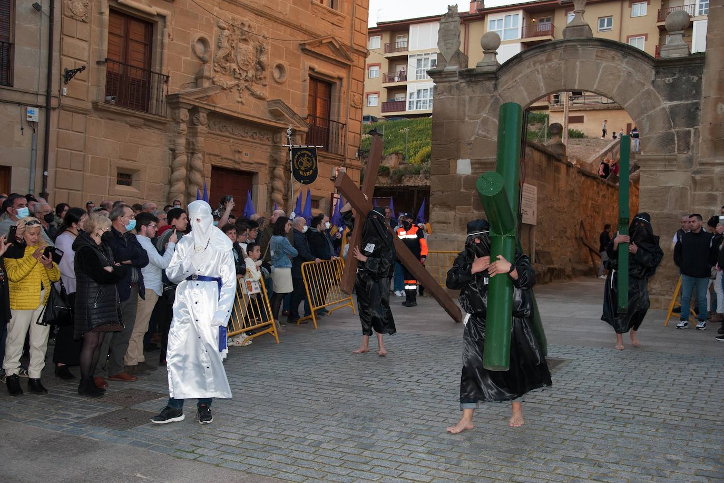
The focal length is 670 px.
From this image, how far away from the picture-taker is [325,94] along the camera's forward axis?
22.0 meters

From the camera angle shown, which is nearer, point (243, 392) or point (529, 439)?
point (529, 439)

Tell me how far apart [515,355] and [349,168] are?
1814 centimetres

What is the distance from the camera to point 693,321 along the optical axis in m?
10.8

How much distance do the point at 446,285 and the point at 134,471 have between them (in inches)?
103

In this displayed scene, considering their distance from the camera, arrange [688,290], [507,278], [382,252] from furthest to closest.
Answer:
[688,290] > [382,252] > [507,278]

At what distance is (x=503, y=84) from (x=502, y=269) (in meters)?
10.5

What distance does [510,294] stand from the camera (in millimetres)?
3857

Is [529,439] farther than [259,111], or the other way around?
[259,111]

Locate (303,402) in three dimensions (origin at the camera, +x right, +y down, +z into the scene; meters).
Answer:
(-0.50, 1.38, 5.77)

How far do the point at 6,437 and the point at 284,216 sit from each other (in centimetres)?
612

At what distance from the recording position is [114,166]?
15633mm

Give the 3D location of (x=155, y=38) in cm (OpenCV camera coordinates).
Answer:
(-507, -498, 1658)

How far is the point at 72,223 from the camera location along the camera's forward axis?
6.97 m

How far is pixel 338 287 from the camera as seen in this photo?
12008 millimetres

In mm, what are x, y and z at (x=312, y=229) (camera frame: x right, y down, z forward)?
(-856, -206, 11719)

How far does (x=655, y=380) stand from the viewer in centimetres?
666

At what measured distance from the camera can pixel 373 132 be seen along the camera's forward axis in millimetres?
12023

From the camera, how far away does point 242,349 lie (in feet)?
27.3

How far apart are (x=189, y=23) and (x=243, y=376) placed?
42.1 feet

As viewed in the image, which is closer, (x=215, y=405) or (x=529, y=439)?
(x=529, y=439)

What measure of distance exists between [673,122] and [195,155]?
11.0 m

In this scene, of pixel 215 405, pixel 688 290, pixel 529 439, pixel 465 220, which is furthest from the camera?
pixel 465 220
